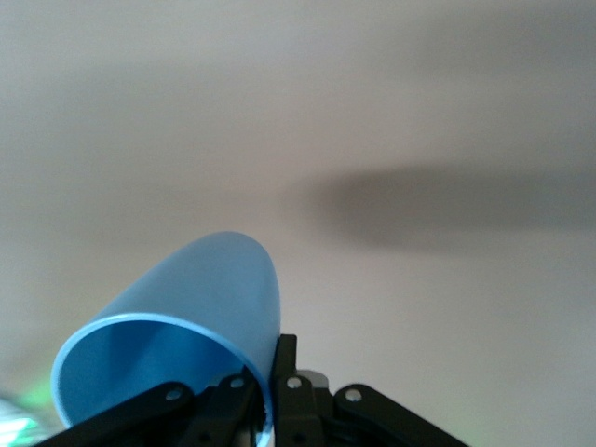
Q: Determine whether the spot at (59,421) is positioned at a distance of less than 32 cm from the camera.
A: No
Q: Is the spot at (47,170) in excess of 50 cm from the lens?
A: No
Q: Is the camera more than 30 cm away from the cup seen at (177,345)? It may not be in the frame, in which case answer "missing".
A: No
